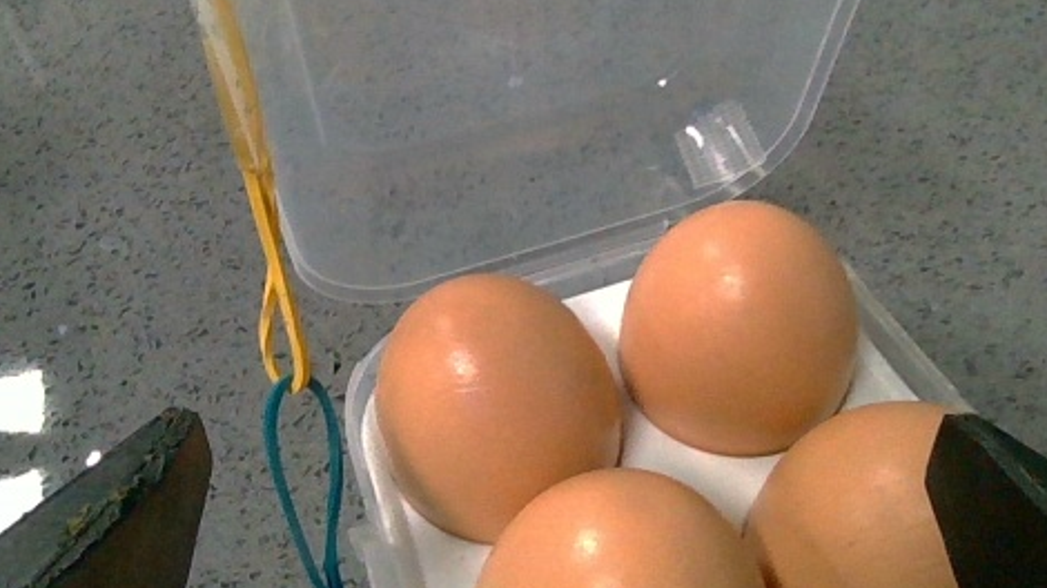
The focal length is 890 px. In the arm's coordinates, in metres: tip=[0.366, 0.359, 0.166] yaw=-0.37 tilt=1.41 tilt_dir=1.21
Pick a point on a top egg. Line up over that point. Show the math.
Top egg: pixel (740, 306)
Going straight down, the gripper lands at: (557, 541)
Gap right in the image ≈ 0.032 m
Gap up in the image ≈ 0.041 m
Image right, in the arm's axes = (cos(yaw), sin(yaw)) = (cos(-0.37), sin(-0.37)) = (0.932, -0.362)
Image up, in the arm's axes = (-sin(yaw), cos(yaw)) = (0.362, 0.932)
Move = gap right * image right + gap up * image up = 0.032 * (0.932, -0.362) + 0.041 * (0.362, 0.932) = (0.045, 0.027) m
Target = tip + move = (0.366, 0.359) + (0.045, 0.027) = (0.411, 0.386) m
Distance to move = sqrt(0.045^2 + 0.027^2) = 0.052 m
Already lined up (within 0.02 m)? 0.052 >= 0.02, so no
